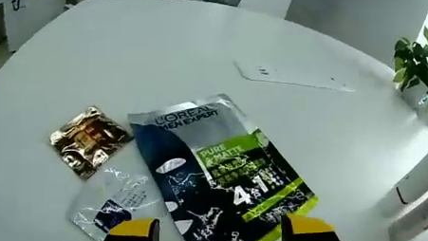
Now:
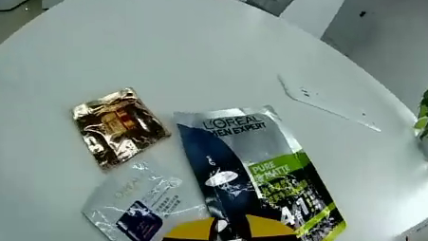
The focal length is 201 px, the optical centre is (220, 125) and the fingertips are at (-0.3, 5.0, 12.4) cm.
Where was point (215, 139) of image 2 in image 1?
[166, 131]
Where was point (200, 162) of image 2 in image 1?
[153, 155]
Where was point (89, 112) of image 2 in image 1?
[63, 136]
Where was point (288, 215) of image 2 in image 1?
[243, 194]
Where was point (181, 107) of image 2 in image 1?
[139, 110]
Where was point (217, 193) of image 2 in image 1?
[168, 180]
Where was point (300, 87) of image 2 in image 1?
[257, 67]
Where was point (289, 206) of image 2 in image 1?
[244, 185]
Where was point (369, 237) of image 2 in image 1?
[355, 201]
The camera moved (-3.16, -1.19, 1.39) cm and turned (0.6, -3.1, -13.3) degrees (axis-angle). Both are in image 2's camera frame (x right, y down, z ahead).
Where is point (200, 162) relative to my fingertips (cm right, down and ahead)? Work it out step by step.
Same point in image 1: (153, 155)
Lens distortion: too large to triangulate
Estimated depth ≈ 14.6 cm
Right of the camera = (x - centre x) · depth / focal length = (200 - 220) · 14.6 / 201 = -1.5 cm
Down from the camera = (y - centre y) · depth / focal length = (162 - 125) · 14.6 / 201 = 2.7 cm
From the fingertips = (right, down, depth) - fingertips = (-1.5, 2.7, 14.6) - (-0.3, 5.0, 12.4) = (-1.2, -2.3, 2.2) cm
Between the fingers? no
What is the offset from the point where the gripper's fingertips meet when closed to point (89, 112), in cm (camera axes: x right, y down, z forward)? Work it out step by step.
Same point in image 1: (63, 136)
Lens distortion: too large to triangulate
Estimated depth ≈ 13.7 cm
Right of the camera ≈ -10.5 cm
Down from the camera ≈ -1.1 cm
From the fingertips = (right, down, depth) - fingertips = (-10.5, -1.1, 13.7) - (-0.3, 5.0, 12.4) = (-10.2, -6.1, 1.3) cm
Between the fingers? no
